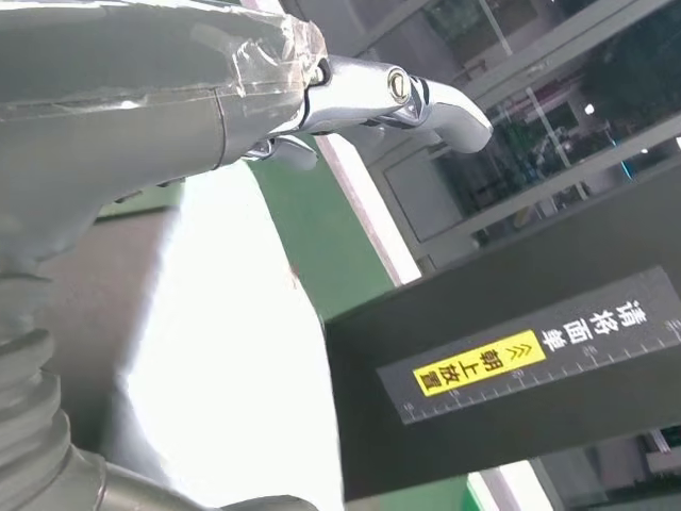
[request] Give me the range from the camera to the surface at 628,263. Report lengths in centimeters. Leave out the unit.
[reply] 26.1
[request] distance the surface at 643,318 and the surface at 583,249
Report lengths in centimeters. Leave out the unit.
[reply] 5.3
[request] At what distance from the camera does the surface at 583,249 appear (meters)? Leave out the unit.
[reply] 0.271
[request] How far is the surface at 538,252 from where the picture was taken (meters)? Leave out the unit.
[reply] 0.282
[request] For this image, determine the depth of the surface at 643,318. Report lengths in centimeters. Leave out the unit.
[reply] 26.3
